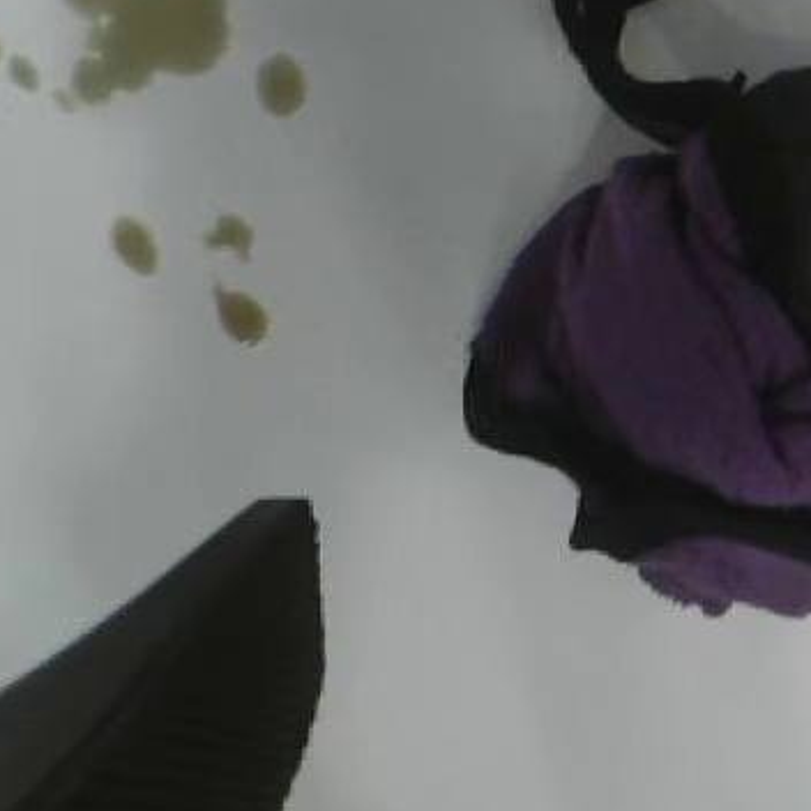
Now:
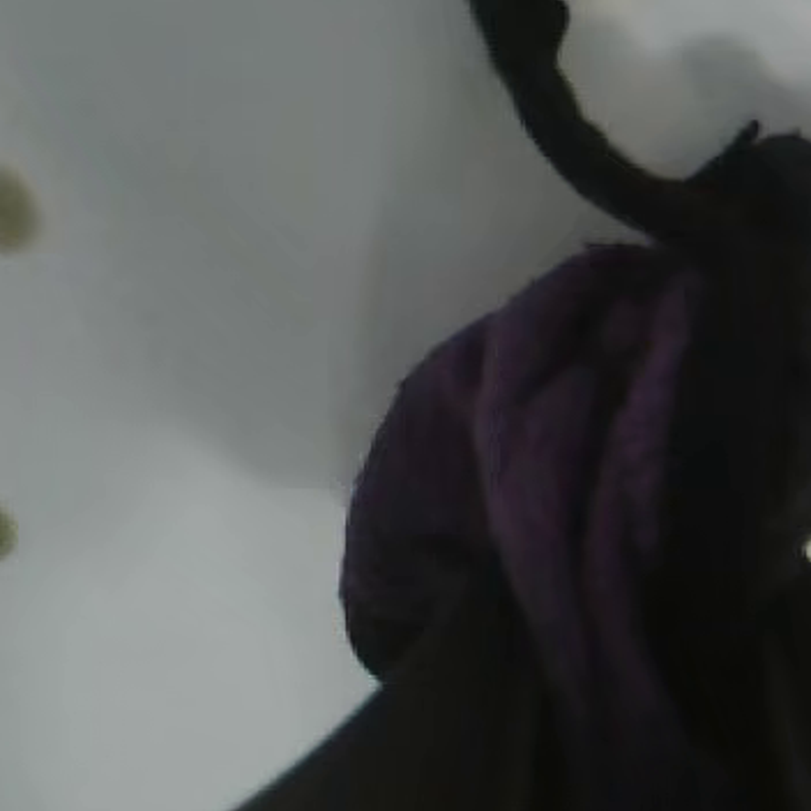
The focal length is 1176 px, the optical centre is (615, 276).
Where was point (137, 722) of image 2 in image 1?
[342, 473]
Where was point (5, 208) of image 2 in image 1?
[286, 82]
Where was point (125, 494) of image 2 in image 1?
[347, 296]
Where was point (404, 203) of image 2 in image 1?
[548, 82]
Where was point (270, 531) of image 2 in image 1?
[444, 326]
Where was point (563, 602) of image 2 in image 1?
on the gripper
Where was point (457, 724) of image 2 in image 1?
on the gripper
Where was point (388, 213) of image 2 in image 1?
[537, 89]
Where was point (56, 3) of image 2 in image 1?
out of view
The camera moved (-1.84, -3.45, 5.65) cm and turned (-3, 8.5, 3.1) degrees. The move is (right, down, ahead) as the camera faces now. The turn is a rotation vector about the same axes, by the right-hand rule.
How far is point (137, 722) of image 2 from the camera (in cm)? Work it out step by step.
Same point in image 1: (342, 473)
Lens distortion: small
With the camera's turn undone = (342, 473) rotated by (3, -8.5, -3.1) degrees = (163, 438)
Disparity in y = 438 − 722 = -284 px
Pixels from centre = 438 − 276 = 162 px
Depth = (focal length × move down − pixels from centre × move ahead) / disparity = (1176 × (-3.45) − 162 × 5.65) / (-284) = (-4057.2 − 915.3) / (-284) = -4972.5 / (-284) = 17.5 cm
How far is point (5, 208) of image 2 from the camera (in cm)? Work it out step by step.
Same point in image 1: (286, 82)
Lens distortion: small
With the camera's turn undone = (286, 82) rotated by (3, -8.5, -3.1) degrees = (71, 30)
Disparity in y = 30 − 208 = -178 px
Pixels from centre = 30 − 276 = -246 px
Depth = (focal length × move down − pixels from centre × move ahead) / disparity = (1176 × (-3.45) − (-246) × 5.65) / (-178) = (-4057.2 − (-1389.9)) / (-178) = -2667.3 / (-178) = 15.0 cm
